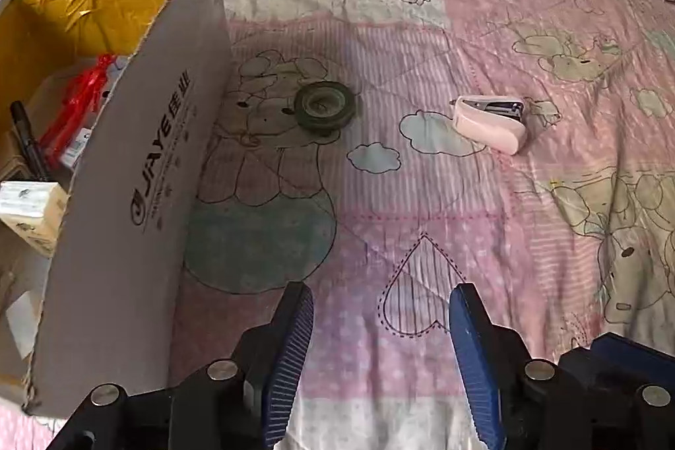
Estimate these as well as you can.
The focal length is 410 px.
To tow the dark tape roll over to the pink stapler, which way should the robot drag it, left or right?
Answer: right
If you were aiming the camera, would you swing it left or right to put the pink stapler dead centre?
Answer: right
Suppose the picture is rotated 270 degrees counterclockwise. Is the cardboard box seen at column 143, row 163 then in the bottom or top half?
Answer: top
If the cardboard box seen at column 143, row 163 swapped spots with whatever lies at the centre of the frame, would the cardboard box seen at column 143, row 163 head left or right?
Answer: right
